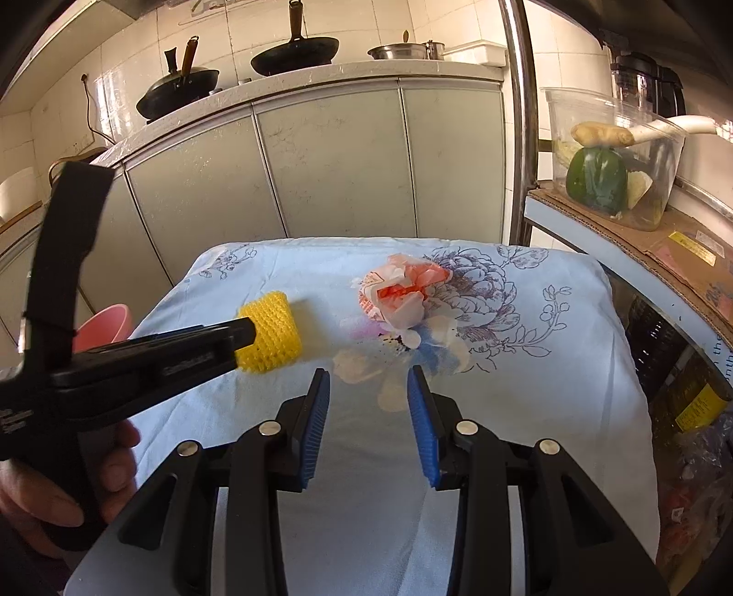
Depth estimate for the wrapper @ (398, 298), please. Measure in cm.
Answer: About 20.4 cm.
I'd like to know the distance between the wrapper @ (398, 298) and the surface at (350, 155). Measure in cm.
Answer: The distance is about 64.3 cm.
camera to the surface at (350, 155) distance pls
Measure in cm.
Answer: The surface at (350, 155) sits about 70.2 cm away.
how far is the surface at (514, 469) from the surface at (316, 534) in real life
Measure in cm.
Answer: I get 11.5 cm.
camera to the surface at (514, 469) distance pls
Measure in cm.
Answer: The camera is 6.2 cm from the surface at (514, 469).
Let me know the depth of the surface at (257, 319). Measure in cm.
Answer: 23.2 cm.
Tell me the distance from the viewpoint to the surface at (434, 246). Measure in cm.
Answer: About 28.7 cm.
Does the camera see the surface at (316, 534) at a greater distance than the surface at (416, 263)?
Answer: No
